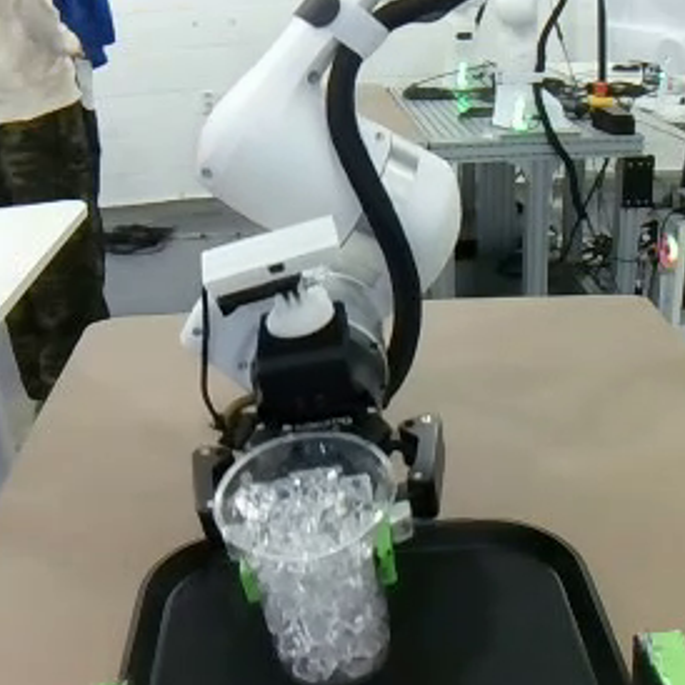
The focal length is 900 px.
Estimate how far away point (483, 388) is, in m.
0.764
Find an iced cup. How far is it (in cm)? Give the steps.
Location: (303, 508)
Opposite edges: (305, 436), (305, 683)
Size in pixels = 683 - 436 = 247 px
Physical size ≈ 12.7 cm
Distance from the camera = focal length × physical size / size in pixels = 900 × 12.7 / 247 = 46.3 cm
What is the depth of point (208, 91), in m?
3.964
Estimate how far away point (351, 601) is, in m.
0.417
